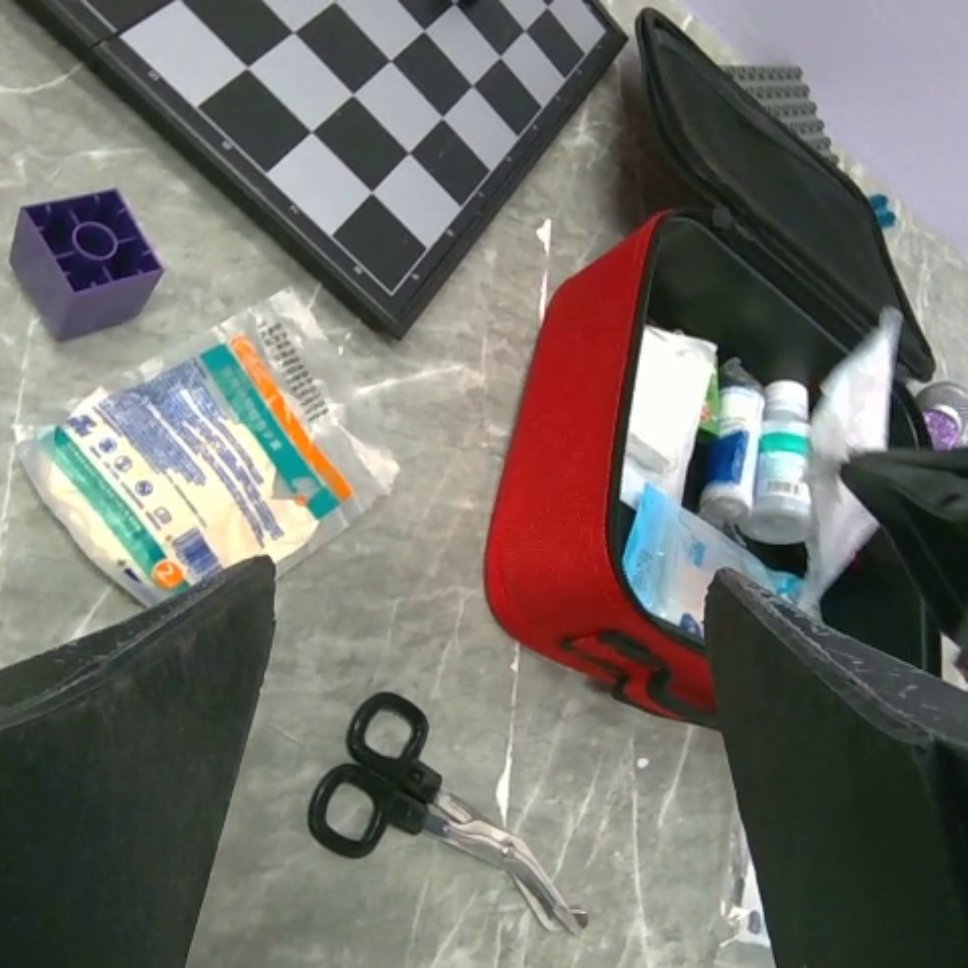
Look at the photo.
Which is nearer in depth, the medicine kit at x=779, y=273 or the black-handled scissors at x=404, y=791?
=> The black-handled scissors
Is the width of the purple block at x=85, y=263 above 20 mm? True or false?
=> True
